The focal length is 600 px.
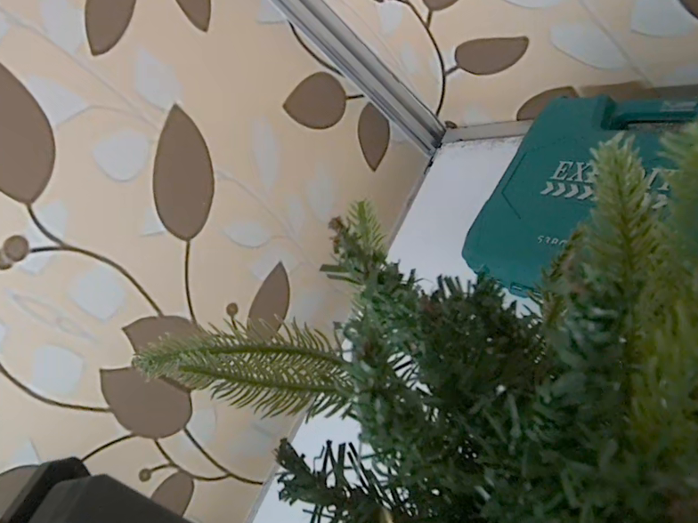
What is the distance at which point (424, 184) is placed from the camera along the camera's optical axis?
85.2 centimetres

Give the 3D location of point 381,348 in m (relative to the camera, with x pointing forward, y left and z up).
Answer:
(0.135, -0.006, -0.018)

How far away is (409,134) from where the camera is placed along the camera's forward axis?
0.892 m

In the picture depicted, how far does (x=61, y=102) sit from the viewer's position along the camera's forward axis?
0.625 metres

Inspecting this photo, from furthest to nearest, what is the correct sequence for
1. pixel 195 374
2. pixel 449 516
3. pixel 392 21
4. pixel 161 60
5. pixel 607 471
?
pixel 392 21 > pixel 161 60 > pixel 195 374 > pixel 449 516 > pixel 607 471

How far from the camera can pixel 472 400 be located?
164 millimetres

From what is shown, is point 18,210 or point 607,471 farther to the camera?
point 18,210

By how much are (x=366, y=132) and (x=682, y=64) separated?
1.214 ft

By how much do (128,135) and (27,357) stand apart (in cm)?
26.7

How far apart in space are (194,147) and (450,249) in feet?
1.085

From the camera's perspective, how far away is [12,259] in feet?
2.002

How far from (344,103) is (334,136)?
1.72 inches

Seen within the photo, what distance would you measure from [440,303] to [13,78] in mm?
602

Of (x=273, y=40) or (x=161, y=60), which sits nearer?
(x=161, y=60)

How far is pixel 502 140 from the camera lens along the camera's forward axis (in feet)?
2.579

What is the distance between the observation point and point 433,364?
0.165 meters

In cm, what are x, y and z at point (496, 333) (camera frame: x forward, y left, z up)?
(16.6, -3.7, -1.8)

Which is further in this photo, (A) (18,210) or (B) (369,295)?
(A) (18,210)

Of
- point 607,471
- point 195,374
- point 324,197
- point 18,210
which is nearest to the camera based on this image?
point 607,471

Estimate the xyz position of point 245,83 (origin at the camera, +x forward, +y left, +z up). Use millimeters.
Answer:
(750, 133, 206)

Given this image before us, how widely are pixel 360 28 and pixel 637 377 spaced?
2.360 feet

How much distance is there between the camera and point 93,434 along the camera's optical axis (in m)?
0.683

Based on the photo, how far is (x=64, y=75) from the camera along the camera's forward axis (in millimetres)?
624
